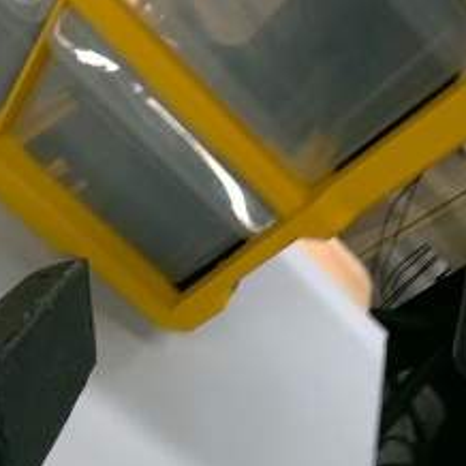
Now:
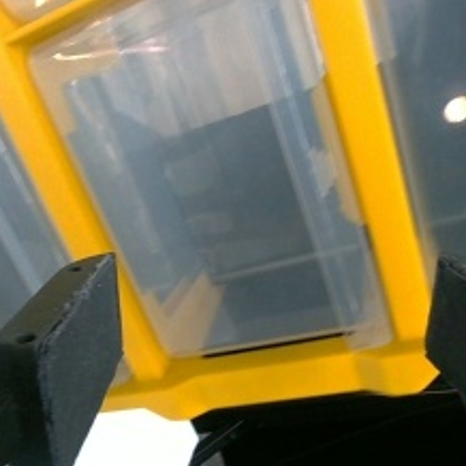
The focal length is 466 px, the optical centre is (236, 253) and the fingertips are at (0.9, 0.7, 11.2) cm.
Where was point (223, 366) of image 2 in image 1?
[353, 166]
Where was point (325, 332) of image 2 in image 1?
[436, 84]
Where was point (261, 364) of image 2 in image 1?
[384, 145]
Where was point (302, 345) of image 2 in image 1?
[419, 110]
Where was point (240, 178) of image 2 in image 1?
out of view
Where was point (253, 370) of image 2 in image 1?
[381, 152]
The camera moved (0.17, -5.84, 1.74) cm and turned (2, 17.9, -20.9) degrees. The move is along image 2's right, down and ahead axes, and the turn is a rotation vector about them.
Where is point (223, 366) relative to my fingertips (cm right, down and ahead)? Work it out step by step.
In image 1: (353, 166)
Lens distortion: small
Corrected for the turn = (353, 166) rotated by (-2, -17.9, 20.9) degrees = (227, 205)
Parallax in y = 205 - 366 = -161 px
Pixels from centre = 205 - 253 = -48 px
Depth = (focal length * move down - pixels from centre * move ahead) / parallax = (466 * (-5.84) - (-48) * 1.74) / (-161) = (-2721.44 - (-83.52)) / (-161) = -2637.92 / (-161) = 16.4 cm
Right of the camera = (x - centre x) * depth / focal length = (223 - 236) * 16.4 / 466 = -0.5 cm
Down from the camera = (y - centre y) * depth / focal length = (366 - 253) * 16.4 / 466 = 4.0 cm
From the fingertips = (right, down, depth) - fingertips = (-0.5, 4.0, 16.4) - (0.9, 0.7, 11.2) = (-1.4, 3.3, 5.2) cm
Would the fingertips close on that exact spot? no
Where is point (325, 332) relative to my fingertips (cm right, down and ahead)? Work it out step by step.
In image 1: (436, 84)
Lens distortion: small
Corrected for the turn = (436, 84) rotated by (-2, -17.9, 20.9) degrees = (320, 166)
Parallax in y = 166 - 332 = -166 px
Pixels from centre = 166 - 253 = -87 px
Depth = (focal length * move down - pixels from centre * move ahead) / parallax = (466 * (-5.84) - (-87) * 1.74) / (-166) = (-2721.44 - (-151.38)) / (-166) = -2570.06 / (-166) = 15.5 cm
Right of the camera = (x - centre x) * depth / focal length = (325 - 236) * 15.5 / 466 = 3.0 cm
Down from the camera = (y - centre y) * depth / focal length = (332 - 253) * 15.5 / 466 = 2.6 cm
From the fingertips = (right, down, depth) - fingertips = (3.0, 2.6, 15.5) - (0.9, 0.7, 11.2) = (2.1, 1.9, 4.3) cm
Would the fingertips close on that exact spot? no
